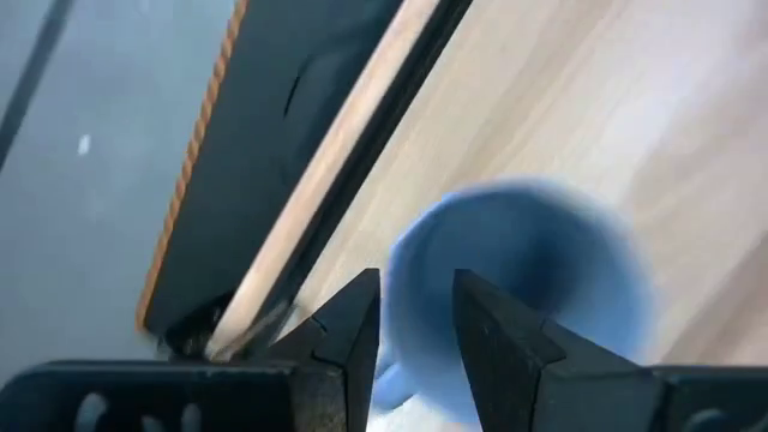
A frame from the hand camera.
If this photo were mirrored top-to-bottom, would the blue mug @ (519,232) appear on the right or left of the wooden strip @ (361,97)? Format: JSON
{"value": "right"}
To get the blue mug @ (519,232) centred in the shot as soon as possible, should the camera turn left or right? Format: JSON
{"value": "right"}
